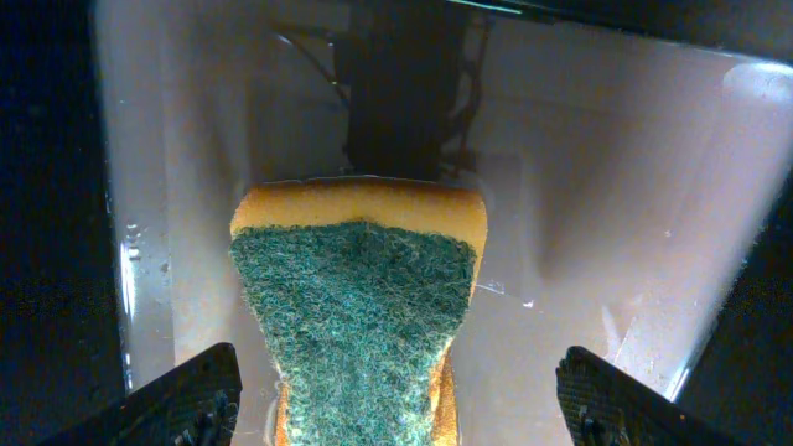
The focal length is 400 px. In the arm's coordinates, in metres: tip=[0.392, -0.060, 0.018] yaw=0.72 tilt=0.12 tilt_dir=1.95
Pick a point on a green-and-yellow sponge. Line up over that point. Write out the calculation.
Green-and-yellow sponge: pixel (353, 297)
Going straight down, the gripper lands at: (396, 366)
Error right in the picture ≈ -0.009 m
Error up in the picture ≈ 0.022 m
Picture right, in the arm's axes = (cos(yaw), sin(yaw)) = (cos(0.72), sin(0.72)) = (0.752, 0.659)
Picture up, in the arm's axes = (-sin(yaw), cos(yaw)) = (-0.659, 0.752)
Move = error right × picture right + error up × picture up = -0.009 × (0.752, 0.659) + 0.022 × (-0.659, 0.752) = (-0.021, 0.011) m
Target = tip + move = (0.392, -0.060) + (-0.021, 0.011) = (0.371, -0.049) m
Distance to move = √((-0.021)² + 0.011²) = 0.024 m
Already lined up (within 0.02 m)? 0.024 ≥ 0.02, so no
